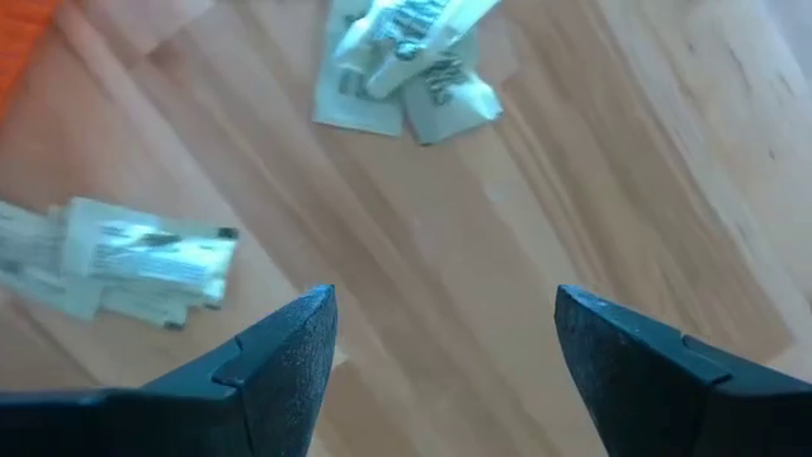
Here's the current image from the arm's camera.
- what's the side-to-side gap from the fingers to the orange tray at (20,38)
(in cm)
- Left: 14.8 centimetres
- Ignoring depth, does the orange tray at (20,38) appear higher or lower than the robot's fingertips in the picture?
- Higher
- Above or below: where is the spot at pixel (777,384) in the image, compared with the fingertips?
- Below
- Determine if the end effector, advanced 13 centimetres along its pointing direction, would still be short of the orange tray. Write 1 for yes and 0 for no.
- 0
